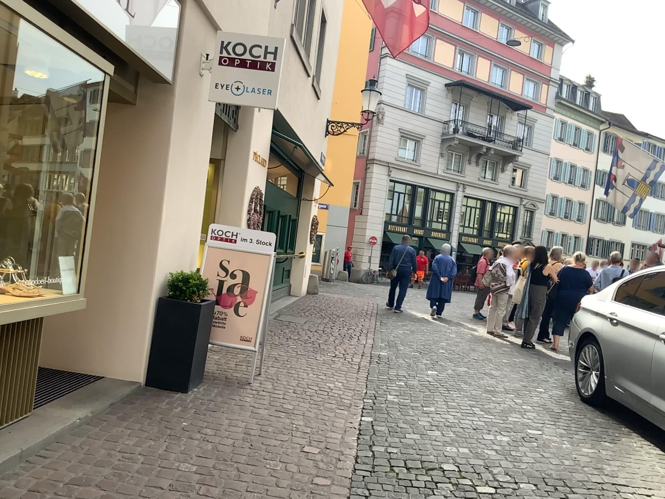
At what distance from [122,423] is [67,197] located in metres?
1.85

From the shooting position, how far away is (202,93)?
4.72 metres

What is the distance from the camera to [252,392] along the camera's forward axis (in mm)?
4594

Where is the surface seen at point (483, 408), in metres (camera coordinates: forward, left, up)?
(4.84, -1.36, -1.38)

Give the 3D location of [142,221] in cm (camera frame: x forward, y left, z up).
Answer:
(428, 143, 22)

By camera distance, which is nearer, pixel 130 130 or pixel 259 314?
pixel 130 130

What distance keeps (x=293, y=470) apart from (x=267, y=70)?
10.5 ft

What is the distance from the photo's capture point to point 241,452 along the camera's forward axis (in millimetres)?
3344

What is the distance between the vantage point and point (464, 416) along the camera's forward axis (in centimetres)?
459

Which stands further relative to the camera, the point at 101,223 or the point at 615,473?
the point at 101,223

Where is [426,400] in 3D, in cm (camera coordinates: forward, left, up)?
(499, -89, -135)

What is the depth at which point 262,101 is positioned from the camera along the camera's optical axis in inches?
189

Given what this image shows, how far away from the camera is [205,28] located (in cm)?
462

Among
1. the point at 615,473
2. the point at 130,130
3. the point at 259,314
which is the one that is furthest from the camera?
the point at 259,314

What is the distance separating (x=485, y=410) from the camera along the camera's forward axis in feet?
15.6

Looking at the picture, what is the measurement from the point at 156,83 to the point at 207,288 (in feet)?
5.53

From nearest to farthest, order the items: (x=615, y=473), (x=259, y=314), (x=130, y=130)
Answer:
(x=615, y=473) < (x=130, y=130) < (x=259, y=314)

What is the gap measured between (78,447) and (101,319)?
1406 mm

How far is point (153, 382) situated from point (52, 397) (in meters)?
0.76

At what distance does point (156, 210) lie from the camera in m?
4.27

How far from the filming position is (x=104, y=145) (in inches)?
169

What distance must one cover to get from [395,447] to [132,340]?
2.14 meters
